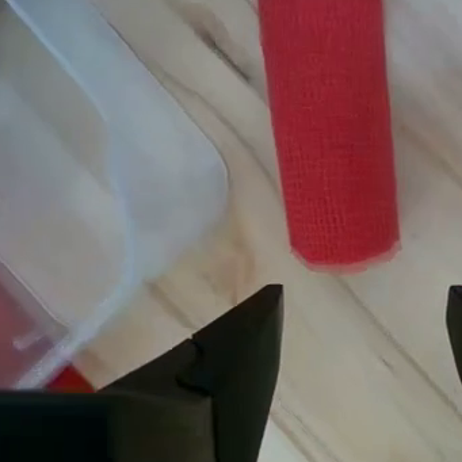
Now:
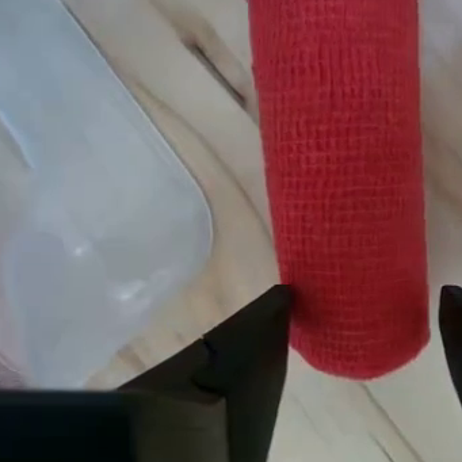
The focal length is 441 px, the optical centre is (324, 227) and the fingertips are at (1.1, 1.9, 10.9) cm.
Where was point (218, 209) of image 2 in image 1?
[234, 170]
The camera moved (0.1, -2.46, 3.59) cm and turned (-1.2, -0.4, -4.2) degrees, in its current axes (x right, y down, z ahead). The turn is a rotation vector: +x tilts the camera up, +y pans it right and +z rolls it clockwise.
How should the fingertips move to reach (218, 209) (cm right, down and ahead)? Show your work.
Match in image 1: (234, 170)
Lens distortion: small
Corrected for the turn = (234, 170) rotated by (1.2, 0.4, 4.2) degrees = (242, 154)
Parallax in y = 154 - 209 = -55 px
Pixels from centre = 154 - 227 = -73 px
Depth = (focal length * move down - pixels from centre * move ahead) / parallax = (441 * (-2.46) - (-73) * 3.59) / (-55) = (-1084.86 - (-262.07)) / (-55) = -822.79 / (-55) = 15.0 cm
Right of the camera = (x - centre x) * depth / focal length = (218 - 324) * 15.0 / 441 = -3.6 cm
Down from the camera = (y - centre y) * depth / focal length = (209 - 227) * 15.0 / 441 = -0.6 cm
From the fingertips = (right, down, depth) - fingertips = (-3.6, -0.6, 15.0) - (1.1, 1.9, 10.9) = (-4.7, -2.5, 4.1) cm
If I closed now, would that point be between the fingertips? no
